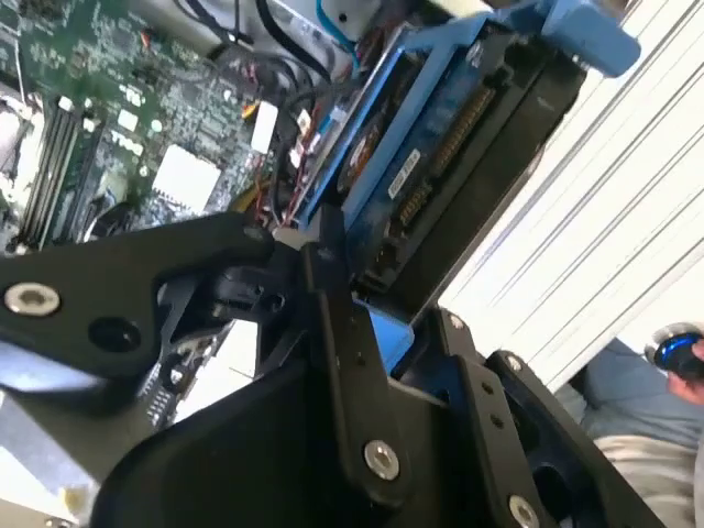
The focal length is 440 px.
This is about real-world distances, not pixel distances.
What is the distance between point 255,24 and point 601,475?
0.347m

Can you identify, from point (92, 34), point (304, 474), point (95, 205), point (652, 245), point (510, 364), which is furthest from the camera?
point (652, 245)

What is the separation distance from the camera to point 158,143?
35.5 cm

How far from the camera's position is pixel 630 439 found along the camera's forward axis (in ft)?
2.433

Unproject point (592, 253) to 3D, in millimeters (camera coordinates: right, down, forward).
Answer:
(232, -9, 416)

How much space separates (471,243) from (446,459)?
52mm

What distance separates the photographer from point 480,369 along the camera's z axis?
0.322ft

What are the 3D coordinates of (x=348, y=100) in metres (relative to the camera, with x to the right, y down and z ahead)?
(-0.002, -0.097, 0.259)

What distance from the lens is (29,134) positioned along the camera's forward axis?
351 mm

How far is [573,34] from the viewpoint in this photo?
9.1 cm

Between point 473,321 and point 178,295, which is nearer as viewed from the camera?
point 178,295

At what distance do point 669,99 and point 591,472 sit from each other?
0.383m

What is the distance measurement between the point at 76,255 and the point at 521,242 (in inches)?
15.67

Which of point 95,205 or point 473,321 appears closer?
point 95,205

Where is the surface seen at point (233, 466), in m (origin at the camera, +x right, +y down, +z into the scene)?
(-0.016, 0.029, 0.061)

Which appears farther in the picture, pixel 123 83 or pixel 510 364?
pixel 123 83

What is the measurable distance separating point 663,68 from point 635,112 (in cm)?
3.6

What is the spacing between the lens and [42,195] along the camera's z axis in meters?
0.372

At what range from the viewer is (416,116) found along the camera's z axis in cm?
12.8

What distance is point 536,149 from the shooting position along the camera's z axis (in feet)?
0.328

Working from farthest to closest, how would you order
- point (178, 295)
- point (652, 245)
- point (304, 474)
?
point (652, 245), point (178, 295), point (304, 474)

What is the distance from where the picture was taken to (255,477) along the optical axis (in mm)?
61
